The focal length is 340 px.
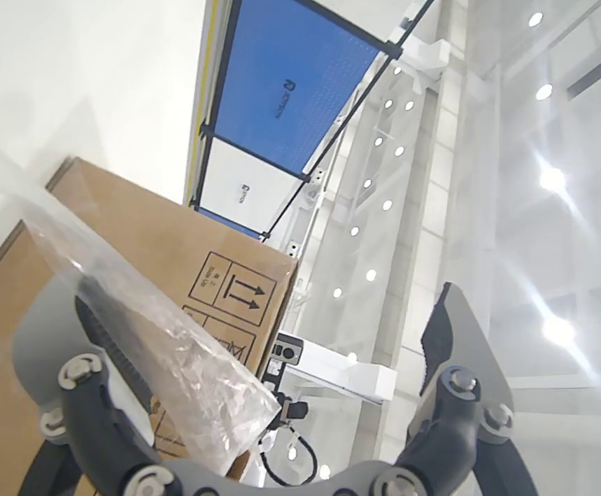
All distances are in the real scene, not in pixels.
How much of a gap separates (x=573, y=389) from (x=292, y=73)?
415.4 cm

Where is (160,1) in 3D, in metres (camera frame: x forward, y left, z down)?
(0.228, 0.097, -0.172)

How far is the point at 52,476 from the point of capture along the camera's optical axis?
6.7cm

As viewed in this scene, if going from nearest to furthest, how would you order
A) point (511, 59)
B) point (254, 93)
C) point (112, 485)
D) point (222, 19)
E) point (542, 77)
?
1. point (112, 485)
2. point (222, 19)
3. point (254, 93)
4. point (542, 77)
5. point (511, 59)

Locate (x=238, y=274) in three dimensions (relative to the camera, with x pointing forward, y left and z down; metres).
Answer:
(0.212, 0.039, 0.017)

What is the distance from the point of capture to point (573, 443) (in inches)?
126.69

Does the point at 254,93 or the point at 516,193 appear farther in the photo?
the point at 516,193

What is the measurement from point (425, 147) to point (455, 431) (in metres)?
7.022

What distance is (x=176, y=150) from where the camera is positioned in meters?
0.423

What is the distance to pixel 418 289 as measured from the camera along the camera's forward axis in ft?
18.138

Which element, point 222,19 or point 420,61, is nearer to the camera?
point 222,19

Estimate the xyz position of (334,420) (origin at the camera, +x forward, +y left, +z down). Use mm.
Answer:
(5612, -603, 2977)

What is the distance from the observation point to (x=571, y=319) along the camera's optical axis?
375.9 cm

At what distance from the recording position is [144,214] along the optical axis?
0.204m

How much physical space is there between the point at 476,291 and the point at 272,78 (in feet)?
13.748

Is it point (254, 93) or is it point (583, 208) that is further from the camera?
point (583, 208)

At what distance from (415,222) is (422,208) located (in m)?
0.337

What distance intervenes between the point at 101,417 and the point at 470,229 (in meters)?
6.117

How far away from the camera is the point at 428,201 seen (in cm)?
584.1

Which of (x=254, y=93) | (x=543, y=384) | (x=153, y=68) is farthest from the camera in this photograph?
(x=543, y=384)

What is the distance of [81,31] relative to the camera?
165 mm

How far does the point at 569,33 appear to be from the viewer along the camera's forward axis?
176.35 inches

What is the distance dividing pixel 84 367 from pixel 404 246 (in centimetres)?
629.5
